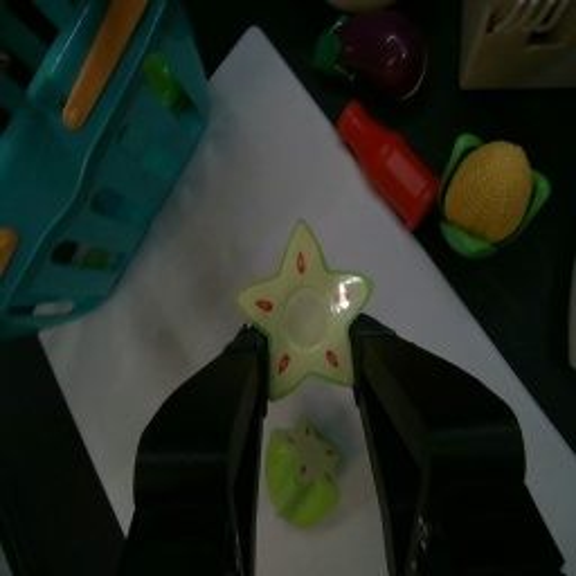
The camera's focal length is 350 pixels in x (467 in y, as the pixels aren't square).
Operator: What distance is the red vegetable at (x=394, y=158) from the camera at? Tell me briefly.
Robot: Roughly 22 cm from the viewpoint.
Operator: What distance is the eggplant at (x=383, y=41) from the camera at? Tell me briefly.
Robot: Roughly 22 cm from the viewpoint.
Operator: What distance is the spot at (x=412, y=82) from the camera at? Tell me briefly.
Robot: Roughly 23 cm from the viewpoint.
